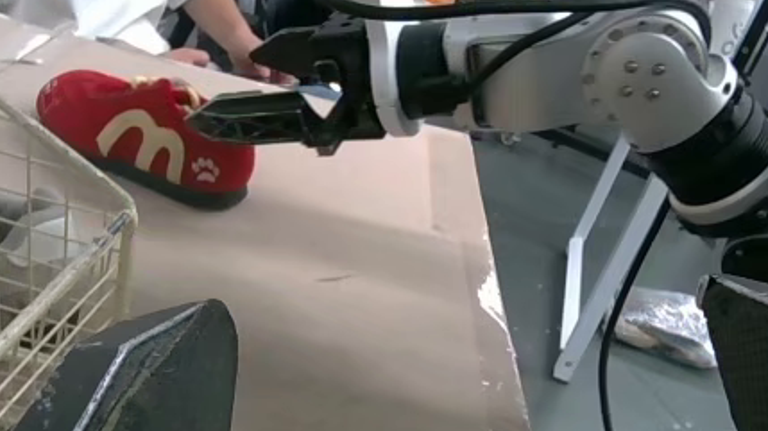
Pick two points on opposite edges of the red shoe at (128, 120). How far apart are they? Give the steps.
Real size ≈ 14.7 cm
Edges: (46, 86), (251, 172)
Size in pixels = √((251 - 46)² + (172 - 86)²) = 222 px
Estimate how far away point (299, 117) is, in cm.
35.1
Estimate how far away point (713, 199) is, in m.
0.339
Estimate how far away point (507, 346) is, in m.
0.395
